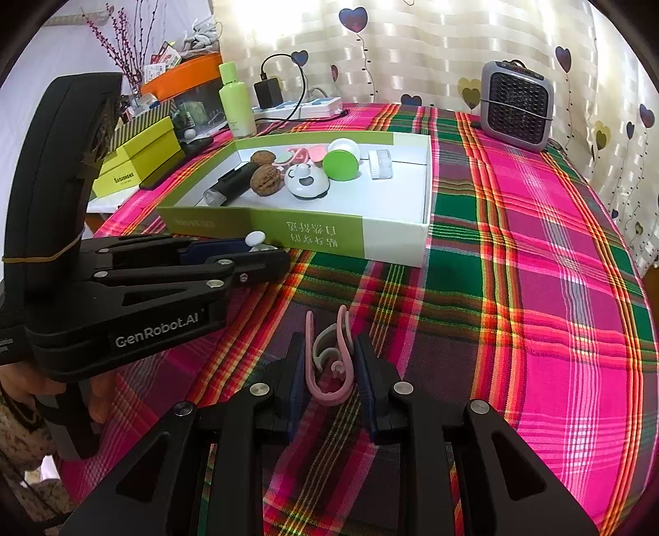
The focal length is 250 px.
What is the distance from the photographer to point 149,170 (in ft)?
1.300

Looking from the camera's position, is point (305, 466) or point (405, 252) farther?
point (405, 252)

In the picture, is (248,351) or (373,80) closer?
(248,351)

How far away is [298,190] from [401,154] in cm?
11.5

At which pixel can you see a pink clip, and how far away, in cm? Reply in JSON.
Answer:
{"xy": [329, 363], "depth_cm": 11.4}

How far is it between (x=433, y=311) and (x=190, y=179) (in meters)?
0.265

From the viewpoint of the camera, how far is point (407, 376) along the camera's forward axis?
0.373ft

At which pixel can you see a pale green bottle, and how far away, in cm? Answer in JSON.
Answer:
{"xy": [236, 103], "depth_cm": 33.7}

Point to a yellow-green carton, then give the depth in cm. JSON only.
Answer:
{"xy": [136, 159], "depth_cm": 35.8}

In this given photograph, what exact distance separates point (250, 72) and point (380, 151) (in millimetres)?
573

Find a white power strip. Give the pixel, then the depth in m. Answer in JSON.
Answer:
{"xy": [305, 107], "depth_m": 0.396}

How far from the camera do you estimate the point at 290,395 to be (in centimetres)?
7.7

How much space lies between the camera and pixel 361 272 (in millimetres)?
158

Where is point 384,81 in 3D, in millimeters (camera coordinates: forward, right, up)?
(417, 122, 421)

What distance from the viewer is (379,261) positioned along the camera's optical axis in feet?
0.530

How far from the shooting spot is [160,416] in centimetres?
11.1

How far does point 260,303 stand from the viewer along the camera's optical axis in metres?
0.155

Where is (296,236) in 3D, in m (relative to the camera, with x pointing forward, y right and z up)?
(0.169, -0.021, 0.027)

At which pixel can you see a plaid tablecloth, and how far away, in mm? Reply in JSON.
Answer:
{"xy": [535, 268], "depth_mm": 136}

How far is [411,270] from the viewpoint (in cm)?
15.4

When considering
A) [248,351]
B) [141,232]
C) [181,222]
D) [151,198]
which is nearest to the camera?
[248,351]

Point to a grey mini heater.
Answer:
(517, 105)

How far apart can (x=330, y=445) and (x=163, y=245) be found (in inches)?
5.64
